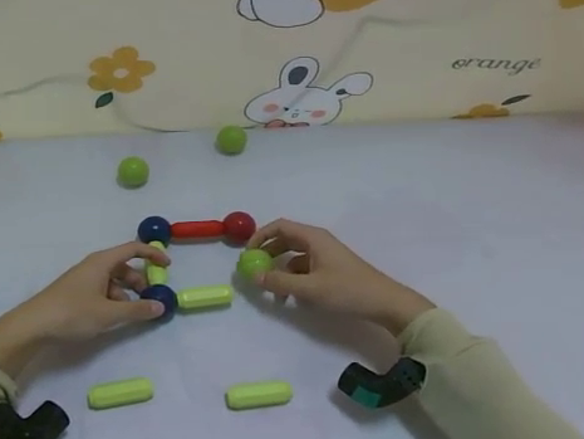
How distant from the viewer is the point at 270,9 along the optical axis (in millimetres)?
551

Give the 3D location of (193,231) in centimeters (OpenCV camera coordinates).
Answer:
(-9.8, 1.4, 60.4)

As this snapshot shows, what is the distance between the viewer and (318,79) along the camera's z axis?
2.179 ft

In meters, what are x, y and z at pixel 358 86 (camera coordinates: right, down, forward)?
(0.074, -0.166, 0.687)

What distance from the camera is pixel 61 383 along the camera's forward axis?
50.3 cm

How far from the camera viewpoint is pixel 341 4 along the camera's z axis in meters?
0.56

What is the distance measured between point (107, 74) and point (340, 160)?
0.30 metres

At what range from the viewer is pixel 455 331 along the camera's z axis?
48.9cm

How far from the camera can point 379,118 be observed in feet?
2.52

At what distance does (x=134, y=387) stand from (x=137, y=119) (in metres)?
0.33

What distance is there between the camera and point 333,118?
29.31 inches

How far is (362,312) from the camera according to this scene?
0.51 m

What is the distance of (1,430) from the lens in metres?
0.43

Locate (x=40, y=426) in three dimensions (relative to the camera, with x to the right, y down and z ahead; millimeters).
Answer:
(-184, 167, 444)
